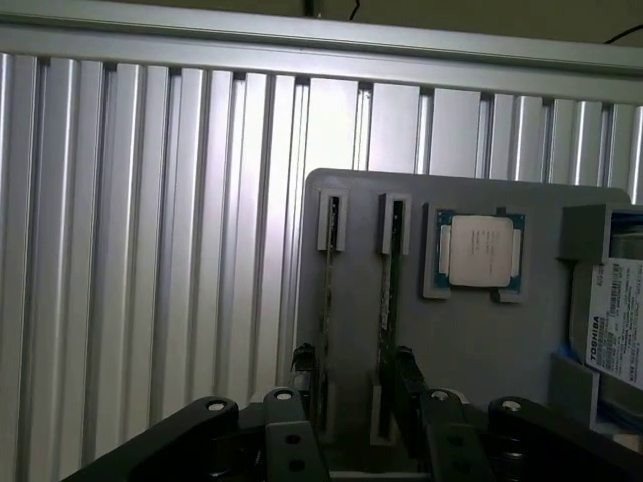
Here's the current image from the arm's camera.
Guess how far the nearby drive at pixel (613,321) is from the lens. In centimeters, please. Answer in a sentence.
The estimated depth of the nearby drive at pixel (613,321) from the camera is 20.7 cm.
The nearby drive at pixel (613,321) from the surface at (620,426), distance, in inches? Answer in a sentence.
Taking depth into account, the nearby drive at pixel (613,321) and the surface at (620,426) are 2.2 in apart.
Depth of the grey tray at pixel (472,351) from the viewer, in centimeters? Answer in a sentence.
The distance from the camera to the grey tray at pixel (472,351) is 24.6 cm.
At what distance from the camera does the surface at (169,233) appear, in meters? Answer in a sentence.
Looking through the camera, the surface at (169,233) is about 0.245 m away.
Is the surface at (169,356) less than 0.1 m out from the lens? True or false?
False
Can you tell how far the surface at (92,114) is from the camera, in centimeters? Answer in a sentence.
The camera is separated from the surface at (92,114) by 24.2 cm.
